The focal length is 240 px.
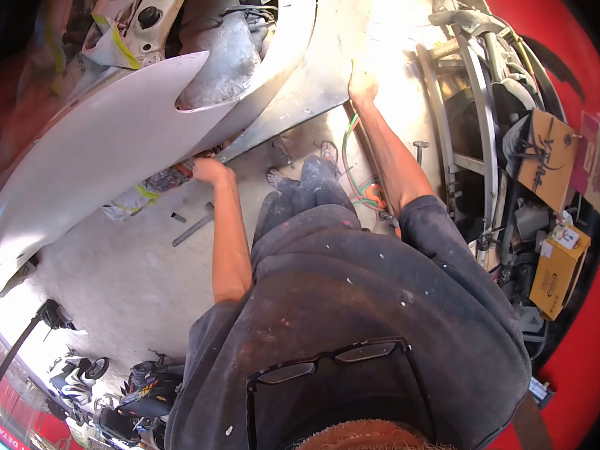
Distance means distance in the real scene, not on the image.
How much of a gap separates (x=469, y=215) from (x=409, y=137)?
669 mm

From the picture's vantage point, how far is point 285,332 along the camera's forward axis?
9.84 inches

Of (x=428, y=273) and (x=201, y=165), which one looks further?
(x=201, y=165)

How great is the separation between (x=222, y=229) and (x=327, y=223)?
24.3 cm

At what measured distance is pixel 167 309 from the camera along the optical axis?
1.702m

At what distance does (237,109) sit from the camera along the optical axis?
0.416 metres

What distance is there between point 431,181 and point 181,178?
1.609 metres

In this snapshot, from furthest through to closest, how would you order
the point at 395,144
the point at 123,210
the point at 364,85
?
1. the point at 123,210
2. the point at 364,85
3. the point at 395,144

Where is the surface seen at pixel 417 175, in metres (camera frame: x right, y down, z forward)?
(0.204, -0.087, 0.363)

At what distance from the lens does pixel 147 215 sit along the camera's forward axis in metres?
1.425

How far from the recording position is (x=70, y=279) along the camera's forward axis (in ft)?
4.495

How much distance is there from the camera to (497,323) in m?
0.150

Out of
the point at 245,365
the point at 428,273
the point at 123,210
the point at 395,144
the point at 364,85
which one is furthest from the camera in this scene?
the point at 123,210

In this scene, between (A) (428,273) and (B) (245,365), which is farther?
(A) (428,273)

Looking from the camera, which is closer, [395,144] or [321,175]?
[395,144]

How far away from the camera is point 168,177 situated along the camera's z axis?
630mm

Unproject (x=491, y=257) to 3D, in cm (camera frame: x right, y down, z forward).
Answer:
(116.3, 17.4, 105.3)

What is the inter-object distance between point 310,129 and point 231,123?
975 millimetres

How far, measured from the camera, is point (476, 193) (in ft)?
4.173

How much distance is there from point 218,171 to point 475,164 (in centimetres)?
159.7

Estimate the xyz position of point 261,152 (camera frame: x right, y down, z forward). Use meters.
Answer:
(-0.216, -0.419, 1.300)

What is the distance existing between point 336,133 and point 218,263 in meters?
1.179

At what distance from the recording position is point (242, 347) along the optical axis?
235 mm
